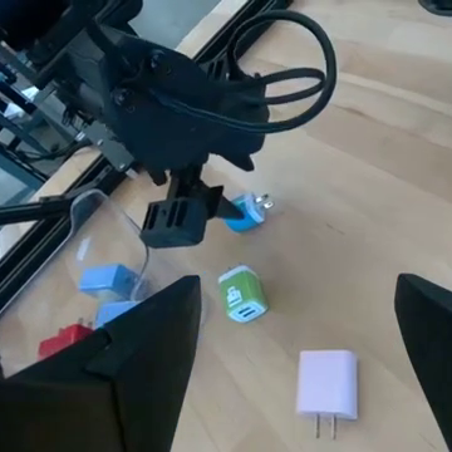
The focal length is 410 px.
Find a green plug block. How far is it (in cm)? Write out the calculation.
Pixel: (242, 295)
Endpoints: (234, 267), (249, 320)
Size in the image = √((249 − 234)² + (320 − 267)²) = 55 px
Real size ≈ 5.0 cm
Depth = focal length × real size / size in the image = 410 × 5.0 / 55 = 37.3 cm
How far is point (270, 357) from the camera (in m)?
0.352
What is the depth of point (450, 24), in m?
0.450
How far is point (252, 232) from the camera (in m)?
0.435
